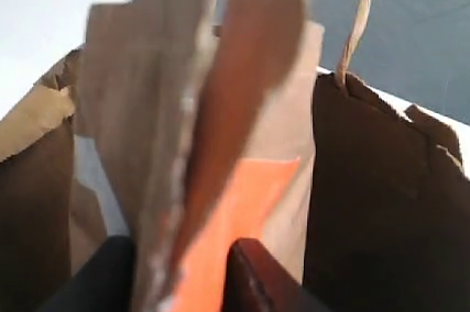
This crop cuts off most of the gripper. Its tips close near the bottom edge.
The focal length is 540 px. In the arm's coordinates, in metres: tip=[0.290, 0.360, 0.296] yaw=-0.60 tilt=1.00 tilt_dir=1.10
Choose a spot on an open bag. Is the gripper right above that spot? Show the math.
Open bag: at (396, 208)
Where the gripper would land: (181, 305)
Error right in the image ≈ 0.072 m
Error up in the image ≈ 0.065 m
Image right, in the arm's axes = (cos(yaw), sin(yaw)) = (cos(-0.60), sin(-0.60)) = (0.825, -0.565)
Image up, in the arm's axes = (-sin(yaw), cos(yaw)) = (0.565, 0.825)
Move = error right × image right + error up × image up = 0.072 × (0.825, -0.565) + 0.065 × (0.565, 0.825) = (0.096, 0.013) m
Target = tip + move = (0.290, 0.360) + (0.096, 0.013) = (0.386, 0.373) m
Distance to move = √(0.096² + 0.013²) = 0.097 m
Lined up (within 0.02 m)? 0.097 ≥ 0.02, so no
